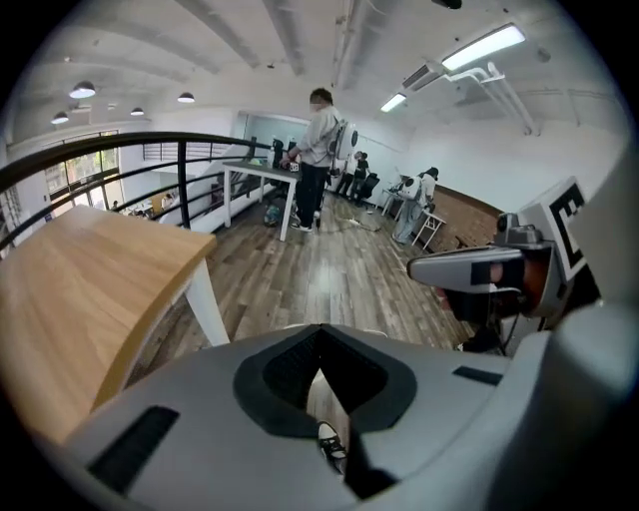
**Question:** Check which of point (349, 250) and point (247, 327) is farther from the camera.
**Answer:** Point (349, 250).

**Question:** Tell me how far into the scene point (362, 194) sits, measured from the camera. (Unit: centimeters) A rough figure will do. Write numbers in words.
**Answer:** Four hundred fifty-four centimetres.

**Question:** How far away does point (248, 217) sit from the point where this was shot, in centimeters? A rough figure will do. Write numbers in words.
**Answer:** Two hundred two centimetres.

**Question:** What's the distance from my viewpoint to point (330, 123), in centimeters? A rough figure will do. Write numbers in words.
**Answer:** One hundred thirty-three centimetres.

**Question:** What's the depth to point (279, 248), in centimeters? A rough figure will do. Write numbers in words.
**Answer:** One hundred sixty-one centimetres.

**Question:** Please report the distance between the lens and point (307, 136). (Unit: centimeters) A rough figure will do. Write numbers in words.
**Answer:** One hundred forty-one centimetres.

**Question:** Distance of point (349, 250) relative to point (279, 248), in centimeters? A rough figure will do. Write numbers in words.
**Answer:** Ninety-five centimetres.

